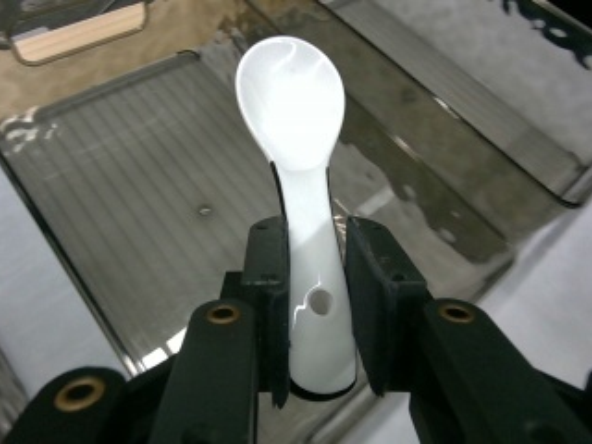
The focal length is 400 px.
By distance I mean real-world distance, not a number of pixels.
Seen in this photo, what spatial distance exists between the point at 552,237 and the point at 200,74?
10.91 inches

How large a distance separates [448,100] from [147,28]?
0.783 ft

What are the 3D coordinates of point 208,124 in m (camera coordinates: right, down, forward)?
(-0.061, -0.067, 0.277)

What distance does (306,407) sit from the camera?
0.199 metres

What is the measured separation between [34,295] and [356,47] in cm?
22.4

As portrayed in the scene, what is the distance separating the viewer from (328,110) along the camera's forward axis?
0.113 m

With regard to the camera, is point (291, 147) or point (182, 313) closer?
point (291, 147)

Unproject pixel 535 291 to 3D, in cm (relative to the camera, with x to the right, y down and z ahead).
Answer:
(15.2, 4.4, 25.9)

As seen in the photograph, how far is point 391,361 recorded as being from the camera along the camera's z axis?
0.071m

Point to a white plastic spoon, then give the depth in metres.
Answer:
(298, 147), 0.106 metres

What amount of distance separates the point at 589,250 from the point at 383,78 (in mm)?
190

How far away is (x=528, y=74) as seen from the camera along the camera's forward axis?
0.319 m

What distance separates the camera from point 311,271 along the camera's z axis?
99mm

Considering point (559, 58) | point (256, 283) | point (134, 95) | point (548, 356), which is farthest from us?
point (559, 58)

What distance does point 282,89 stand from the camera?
0.113 meters

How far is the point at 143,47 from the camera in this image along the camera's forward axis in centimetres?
28.0

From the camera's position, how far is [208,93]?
29.1 cm

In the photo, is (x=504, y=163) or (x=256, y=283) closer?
(x=256, y=283)
